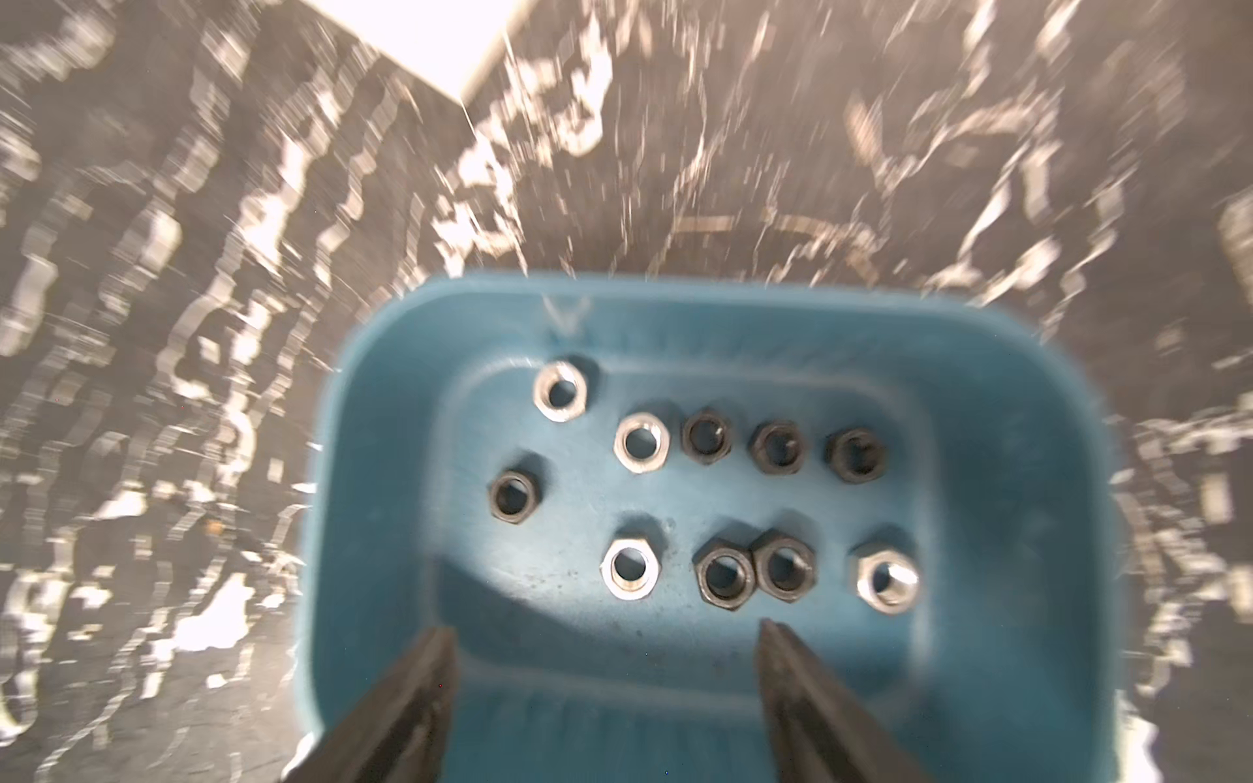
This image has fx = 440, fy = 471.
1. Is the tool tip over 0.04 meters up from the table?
yes
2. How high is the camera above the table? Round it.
0.20 meters
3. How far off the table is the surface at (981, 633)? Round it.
0.03 meters
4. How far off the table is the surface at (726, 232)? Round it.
0.00 meters
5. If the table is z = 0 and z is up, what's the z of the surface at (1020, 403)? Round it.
0.05 meters
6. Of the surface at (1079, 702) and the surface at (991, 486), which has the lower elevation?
the surface at (991, 486)
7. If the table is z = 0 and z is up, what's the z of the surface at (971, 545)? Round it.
0.02 meters
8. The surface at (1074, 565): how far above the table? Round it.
0.06 meters
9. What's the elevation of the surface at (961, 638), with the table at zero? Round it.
0.02 meters
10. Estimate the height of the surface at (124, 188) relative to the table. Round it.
0.00 meters
